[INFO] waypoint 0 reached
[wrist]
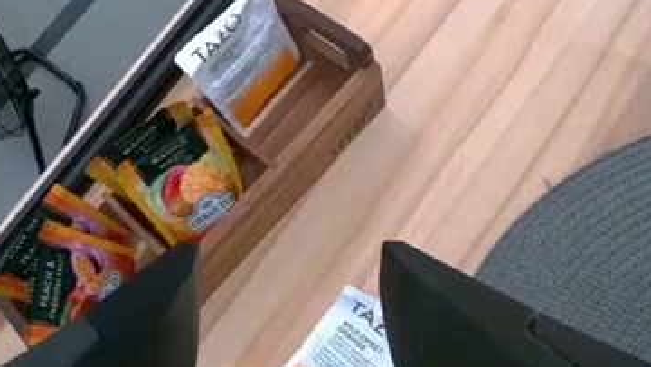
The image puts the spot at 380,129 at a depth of 14.5 inches.
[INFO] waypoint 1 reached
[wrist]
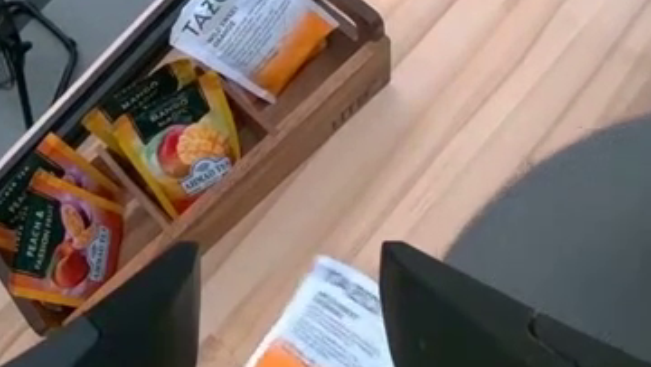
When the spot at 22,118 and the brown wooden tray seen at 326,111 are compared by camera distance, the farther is the spot at 22,118.
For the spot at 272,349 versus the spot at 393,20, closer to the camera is the spot at 272,349.
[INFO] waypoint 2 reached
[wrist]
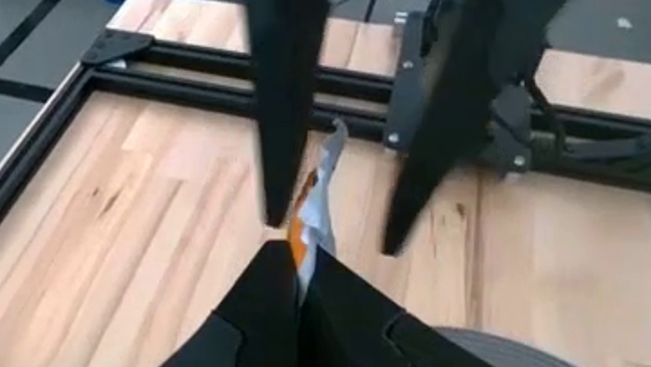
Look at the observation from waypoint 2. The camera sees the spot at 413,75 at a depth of 22.8 inches.
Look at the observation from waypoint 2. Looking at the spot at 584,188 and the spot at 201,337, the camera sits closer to the spot at 201,337.
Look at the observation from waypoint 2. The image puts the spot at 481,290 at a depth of 18.3 inches.
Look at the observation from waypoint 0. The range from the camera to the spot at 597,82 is 14.1 inches.
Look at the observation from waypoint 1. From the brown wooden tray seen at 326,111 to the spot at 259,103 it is 2.1 inches.
